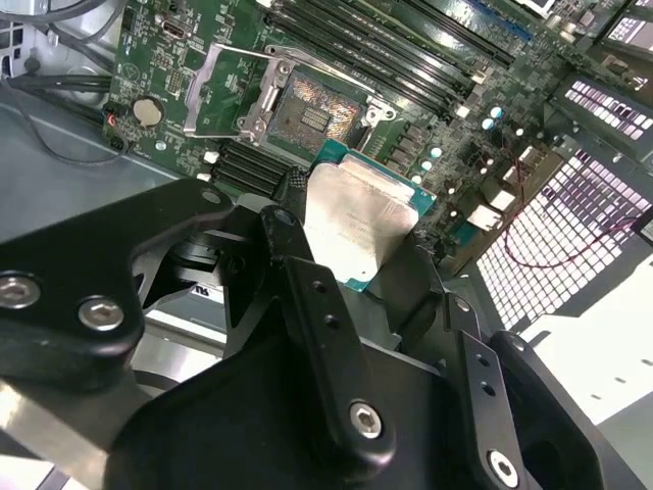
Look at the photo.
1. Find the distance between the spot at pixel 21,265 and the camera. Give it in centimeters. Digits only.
6.3
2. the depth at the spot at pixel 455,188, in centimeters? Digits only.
32.6
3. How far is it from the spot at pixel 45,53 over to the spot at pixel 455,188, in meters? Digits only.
0.326
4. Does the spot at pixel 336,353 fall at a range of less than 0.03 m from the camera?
no
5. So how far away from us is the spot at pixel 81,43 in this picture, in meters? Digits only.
0.287
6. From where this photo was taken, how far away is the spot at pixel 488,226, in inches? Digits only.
12.5
